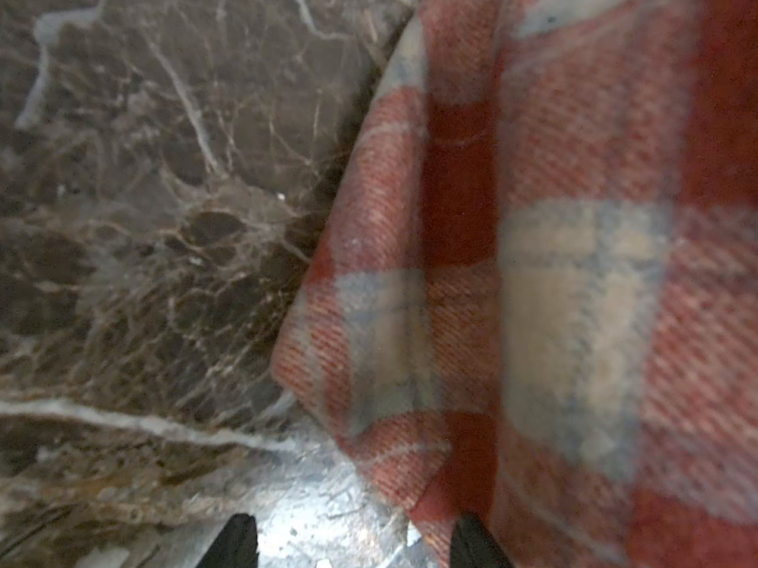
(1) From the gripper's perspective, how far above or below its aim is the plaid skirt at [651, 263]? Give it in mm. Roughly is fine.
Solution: up 64
